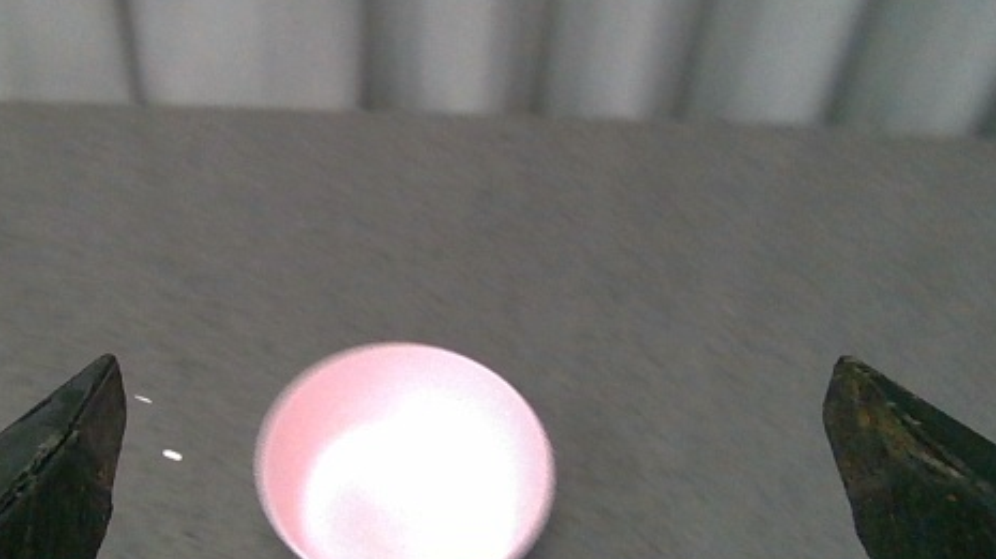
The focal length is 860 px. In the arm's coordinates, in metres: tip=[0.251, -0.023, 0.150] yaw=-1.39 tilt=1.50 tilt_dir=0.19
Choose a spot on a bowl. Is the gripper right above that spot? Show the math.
Bowl: at (403, 463)
Spot straight below the gripper: below the picture
Gap right in the picture ≈ 0.000 m
Gap up in the picture ≈ 0.193 m
Picture right, in the arm's axes = (cos(yaw), sin(yaw)) = (cos(-1.39), sin(-1.39)) = (0.180, -0.984)
Picture up, in the arm's axes = (-sin(yaw), cos(yaw)) = (0.984, 0.180)
Move = gap right × picture right + gap up × picture up = 0.000 × (0.180, -0.984) + 0.193 × (0.984, 0.180) = (0.190, 0.035) m
Target = tip + move = (0.251, -0.023) + (0.190, 0.035) = (0.441, 0.012) m
Distance to move = √(0.190² + 0.035²) = 0.193 m
Lined up (within 0.02 m)? 0.193 ≥ 0.02, so no
